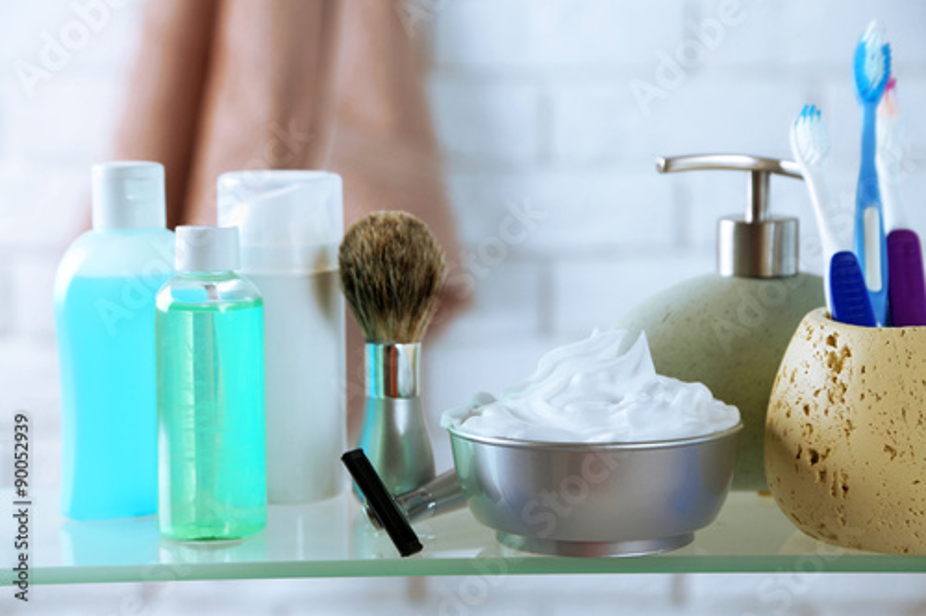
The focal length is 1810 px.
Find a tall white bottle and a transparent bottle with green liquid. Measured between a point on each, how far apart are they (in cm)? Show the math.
Tall white bottle: pixel (297, 322), depth ≈ 78.8 cm
Transparent bottle with green liquid: pixel (212, 393), depth ≈ 74.5 cm
Difference in the image plane ≈ 4.2 cm
Depth difference = 78.8 - 74.5 = 4.3 cm
Distance = √(difference in the image plane² + depth difference²) = √(4.2² + 4.3²) = 6.0 cm
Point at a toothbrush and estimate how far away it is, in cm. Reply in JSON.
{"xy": [869, 174], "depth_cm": 74.1}
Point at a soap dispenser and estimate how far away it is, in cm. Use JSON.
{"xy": [734, 306], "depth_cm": 79.1}
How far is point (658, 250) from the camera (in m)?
0.927
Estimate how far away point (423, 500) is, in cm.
75.9
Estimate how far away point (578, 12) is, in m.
0.912
